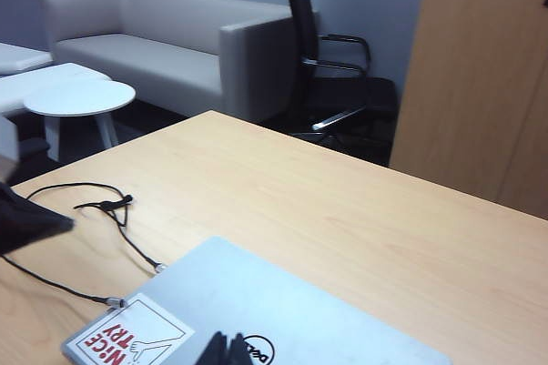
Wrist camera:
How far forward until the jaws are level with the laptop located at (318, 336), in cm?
roughly 22.7 centimeters
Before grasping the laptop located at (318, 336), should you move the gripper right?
yes
